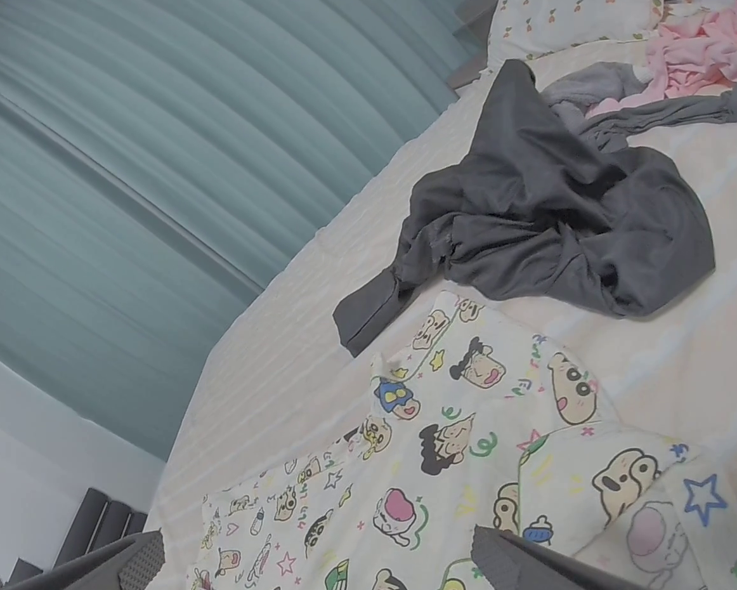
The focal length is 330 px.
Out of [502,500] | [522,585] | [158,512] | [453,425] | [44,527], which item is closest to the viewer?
[522,585]

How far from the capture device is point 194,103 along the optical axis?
1.243m

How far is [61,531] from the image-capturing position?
3.549 feet

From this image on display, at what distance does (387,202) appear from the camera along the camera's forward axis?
0.868 m

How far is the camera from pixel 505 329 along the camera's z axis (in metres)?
0.280

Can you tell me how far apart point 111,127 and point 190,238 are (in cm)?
65.7

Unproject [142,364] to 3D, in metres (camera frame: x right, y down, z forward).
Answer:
(-1.354, 0.368, 1.650)

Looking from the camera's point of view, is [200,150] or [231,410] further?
[200,150]

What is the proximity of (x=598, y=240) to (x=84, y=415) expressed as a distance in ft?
8.979

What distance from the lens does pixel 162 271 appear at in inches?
58.44

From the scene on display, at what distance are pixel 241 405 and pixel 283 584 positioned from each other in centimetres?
47.8

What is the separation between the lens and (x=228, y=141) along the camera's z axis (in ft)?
4.388

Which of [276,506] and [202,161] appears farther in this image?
[202,161]

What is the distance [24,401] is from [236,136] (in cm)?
218.8

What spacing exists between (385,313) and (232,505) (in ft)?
1.195

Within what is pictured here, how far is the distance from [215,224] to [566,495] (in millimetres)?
1608

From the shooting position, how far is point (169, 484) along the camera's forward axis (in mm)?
680

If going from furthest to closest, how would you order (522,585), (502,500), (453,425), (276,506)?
(276,506), (453,425), (502,500), (522,585)

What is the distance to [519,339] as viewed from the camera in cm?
26.4

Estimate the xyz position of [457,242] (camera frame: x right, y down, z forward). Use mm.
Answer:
(95, -57, 356)

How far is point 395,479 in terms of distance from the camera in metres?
0.252

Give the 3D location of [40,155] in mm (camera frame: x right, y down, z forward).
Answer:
(-1533, -806, 1112)

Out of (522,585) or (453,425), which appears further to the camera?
(453,425)
